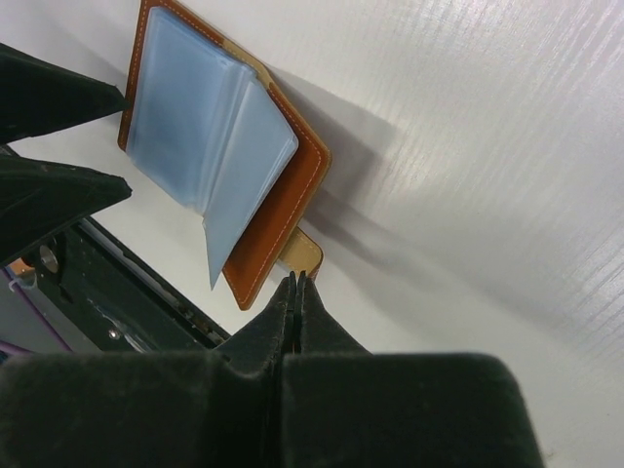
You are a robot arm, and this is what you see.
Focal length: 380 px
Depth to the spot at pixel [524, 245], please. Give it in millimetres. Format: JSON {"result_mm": 156}
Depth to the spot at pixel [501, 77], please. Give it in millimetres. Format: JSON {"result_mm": 140}
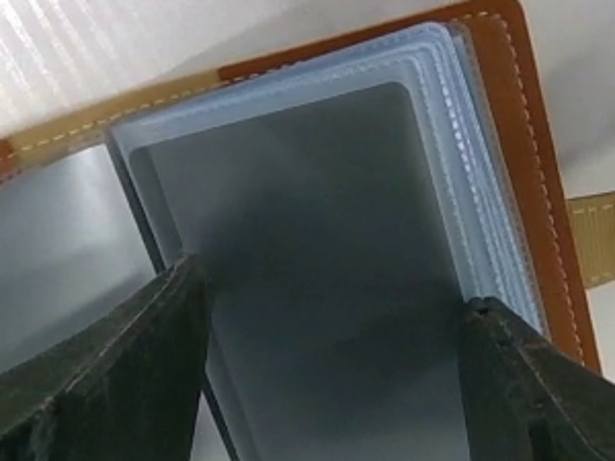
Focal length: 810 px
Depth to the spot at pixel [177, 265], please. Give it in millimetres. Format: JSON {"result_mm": 153}
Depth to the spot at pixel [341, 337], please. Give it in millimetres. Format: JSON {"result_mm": 157}
